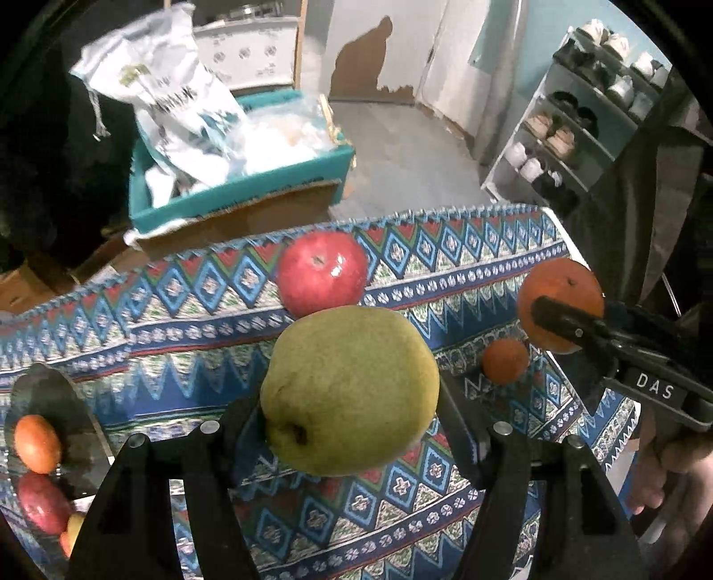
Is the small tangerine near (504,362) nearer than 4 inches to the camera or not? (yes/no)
No.

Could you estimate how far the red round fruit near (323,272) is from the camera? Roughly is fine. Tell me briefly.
Looks like 7 inches.

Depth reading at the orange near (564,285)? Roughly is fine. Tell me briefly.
5 inches from the camera.

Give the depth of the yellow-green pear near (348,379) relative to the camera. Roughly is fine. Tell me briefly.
Its depth is about 3 inches.

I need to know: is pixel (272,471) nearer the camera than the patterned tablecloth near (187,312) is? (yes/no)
Yes.

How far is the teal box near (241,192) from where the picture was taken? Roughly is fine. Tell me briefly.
Looks like 13 inches.

